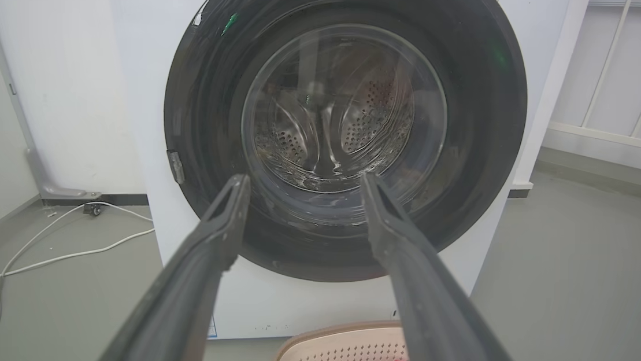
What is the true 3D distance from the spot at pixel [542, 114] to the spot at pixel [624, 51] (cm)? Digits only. 65.2
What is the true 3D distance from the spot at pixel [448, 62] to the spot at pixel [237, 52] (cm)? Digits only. 27.1
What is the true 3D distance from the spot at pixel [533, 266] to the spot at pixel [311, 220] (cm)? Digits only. 81.2
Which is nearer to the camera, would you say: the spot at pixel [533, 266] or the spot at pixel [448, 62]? spot at pixel [448, 62]
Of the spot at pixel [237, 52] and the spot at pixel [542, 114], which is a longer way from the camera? spot at pixel [542, 114]
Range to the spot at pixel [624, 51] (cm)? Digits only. 126.1
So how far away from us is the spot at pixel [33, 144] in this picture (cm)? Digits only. 94.9
